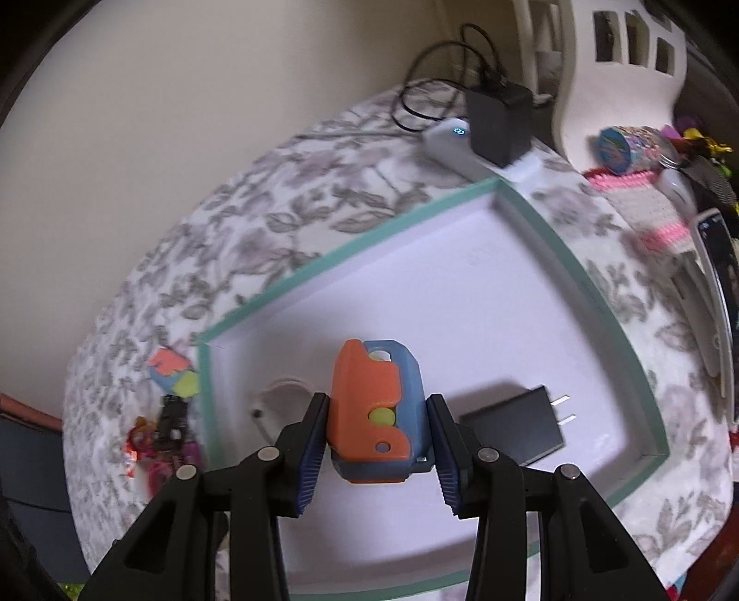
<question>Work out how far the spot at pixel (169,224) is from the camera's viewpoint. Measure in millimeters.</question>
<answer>415 mm</answer>
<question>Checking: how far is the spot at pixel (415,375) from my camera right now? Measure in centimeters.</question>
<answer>12.0 cm</answer>
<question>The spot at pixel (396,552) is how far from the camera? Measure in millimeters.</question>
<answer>143 mm</answer>
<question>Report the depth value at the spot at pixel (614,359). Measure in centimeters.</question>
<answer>13.3 cm</answer>
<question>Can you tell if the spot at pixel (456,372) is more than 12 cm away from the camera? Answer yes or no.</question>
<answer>Yes</answer>
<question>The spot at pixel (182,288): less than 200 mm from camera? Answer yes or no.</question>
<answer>No</answer>
